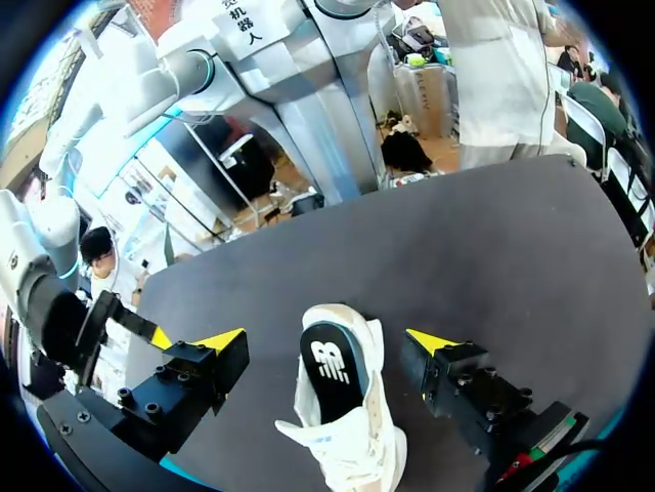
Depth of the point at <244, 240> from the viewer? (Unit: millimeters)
543 millimeters.

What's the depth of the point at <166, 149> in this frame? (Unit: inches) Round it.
50 inches.

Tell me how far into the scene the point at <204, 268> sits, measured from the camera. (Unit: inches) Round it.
22 inches.

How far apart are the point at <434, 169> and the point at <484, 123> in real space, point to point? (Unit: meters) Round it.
1.06 meters.

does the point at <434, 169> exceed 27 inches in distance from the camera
Yes.

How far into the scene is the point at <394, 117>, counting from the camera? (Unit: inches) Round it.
78 inches.

